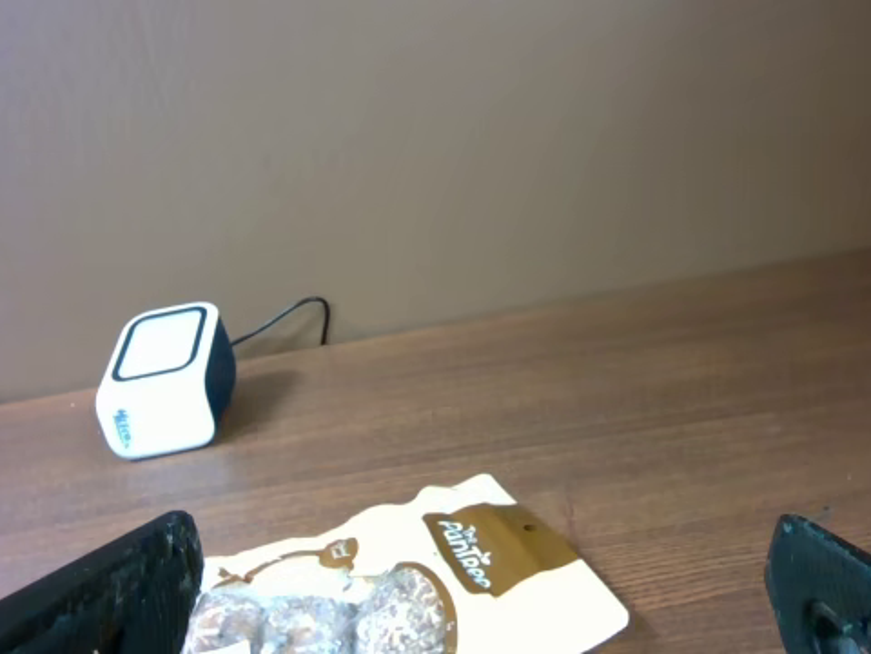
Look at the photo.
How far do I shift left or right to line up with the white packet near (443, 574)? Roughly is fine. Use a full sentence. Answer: I need to move sideways to line up with the white packet near (443, 574), and the move is 0.02 meters to the left.
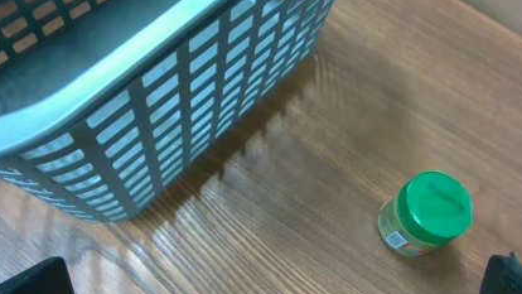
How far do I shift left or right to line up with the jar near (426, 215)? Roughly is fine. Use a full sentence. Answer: I need to move sideways to line up with the jar near (426, 215), and the move is 0.14 meters to the right.
